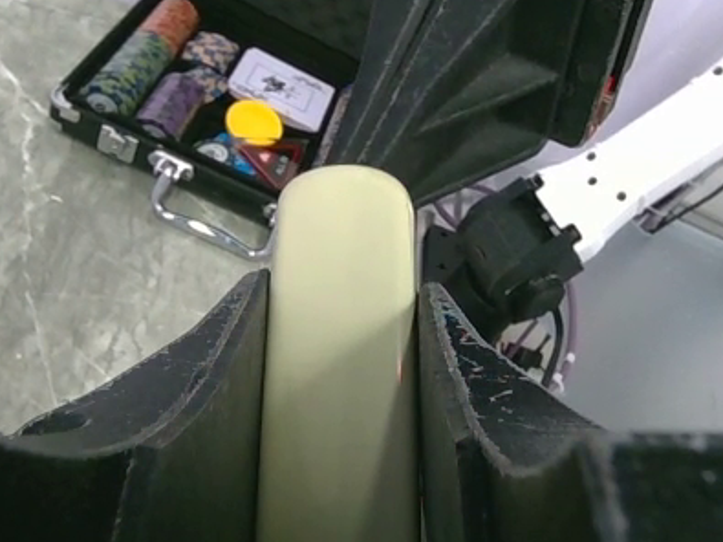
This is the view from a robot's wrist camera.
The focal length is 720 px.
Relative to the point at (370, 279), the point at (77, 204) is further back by 0.39 m.
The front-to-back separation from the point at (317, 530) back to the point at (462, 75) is 0.06 m.
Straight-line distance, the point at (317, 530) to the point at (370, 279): 0.04 m.
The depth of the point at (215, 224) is 0.57 m.
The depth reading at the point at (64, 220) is 0.51 m.
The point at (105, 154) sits 0.56 m from the camera.
